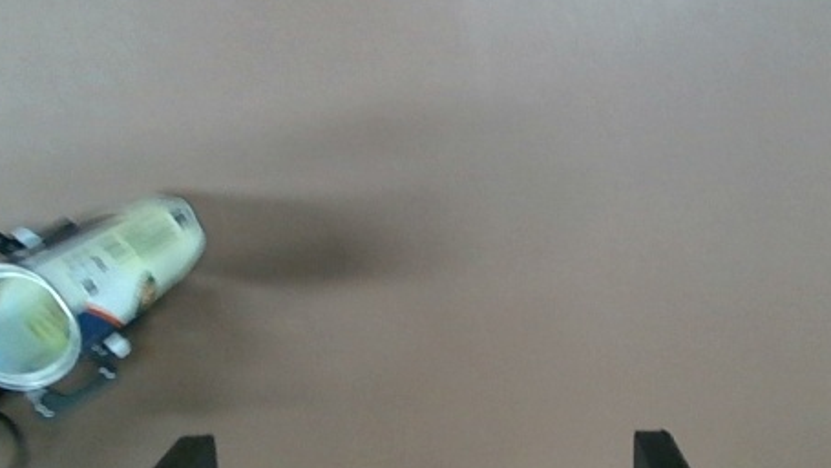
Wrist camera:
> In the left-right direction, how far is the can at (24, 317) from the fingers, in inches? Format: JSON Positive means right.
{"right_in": -10.9}
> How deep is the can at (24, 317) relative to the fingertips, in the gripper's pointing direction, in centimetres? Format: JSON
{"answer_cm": 28.8}
